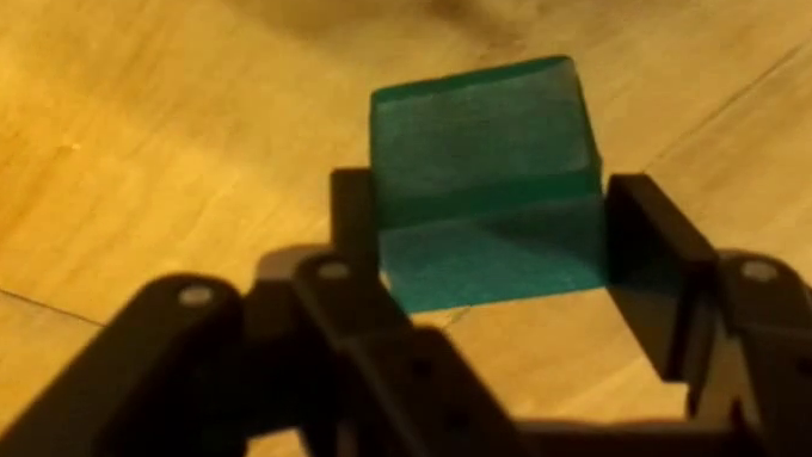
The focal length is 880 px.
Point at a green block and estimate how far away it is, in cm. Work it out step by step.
Location: (483, 146)
Edges: (472, 71), (502, 300)
Size in pixels = √((502 − 472)² + (300 − 71)²) = 231 px
True size ≈ 4.3 cm
Depth = focal length × true size / size in pixels = 880 × 4.3 / 231 = 16.4 cm
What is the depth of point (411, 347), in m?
0.099
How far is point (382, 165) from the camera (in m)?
0.160
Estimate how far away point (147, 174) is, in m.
0.257
